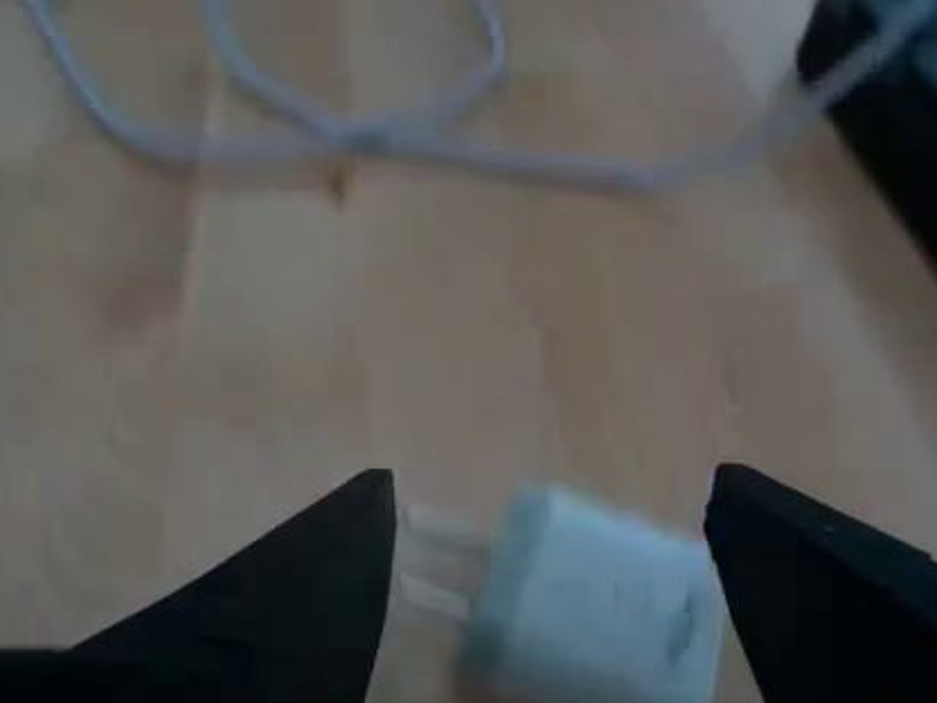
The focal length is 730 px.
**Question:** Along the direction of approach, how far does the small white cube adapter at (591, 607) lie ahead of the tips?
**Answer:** About 0.6 centimeters, forward only.

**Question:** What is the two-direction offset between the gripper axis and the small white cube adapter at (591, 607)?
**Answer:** You'd move 0.8 centimeters right and 2.5 centimeters down.

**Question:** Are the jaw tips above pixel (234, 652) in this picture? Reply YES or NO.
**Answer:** YES.

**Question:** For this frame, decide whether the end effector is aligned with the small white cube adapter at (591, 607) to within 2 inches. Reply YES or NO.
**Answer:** YES

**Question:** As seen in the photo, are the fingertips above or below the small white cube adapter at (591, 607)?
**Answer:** In the photo, the fingertips are above the small white cube adapter at (591, 607).

